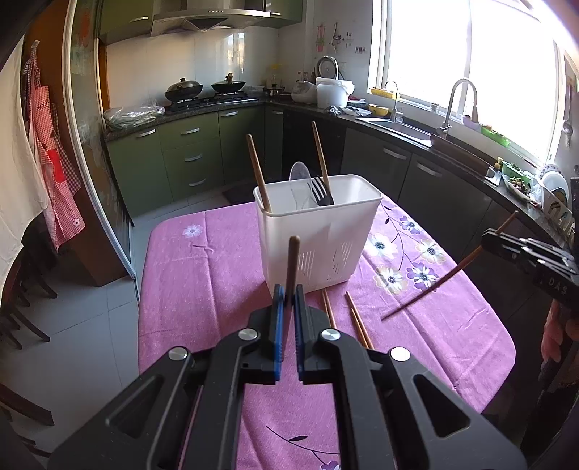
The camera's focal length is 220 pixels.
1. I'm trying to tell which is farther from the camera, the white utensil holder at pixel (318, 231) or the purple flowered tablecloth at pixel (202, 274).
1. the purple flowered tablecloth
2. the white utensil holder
1
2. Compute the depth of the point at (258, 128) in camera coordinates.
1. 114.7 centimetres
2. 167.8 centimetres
2
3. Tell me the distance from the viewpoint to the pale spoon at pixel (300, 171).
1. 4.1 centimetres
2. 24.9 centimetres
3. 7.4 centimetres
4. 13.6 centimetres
2
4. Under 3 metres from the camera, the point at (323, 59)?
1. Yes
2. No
1
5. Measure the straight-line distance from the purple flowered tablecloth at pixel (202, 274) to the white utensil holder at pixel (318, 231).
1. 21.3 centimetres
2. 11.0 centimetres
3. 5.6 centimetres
1
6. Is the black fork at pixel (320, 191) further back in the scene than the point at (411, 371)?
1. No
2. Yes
2
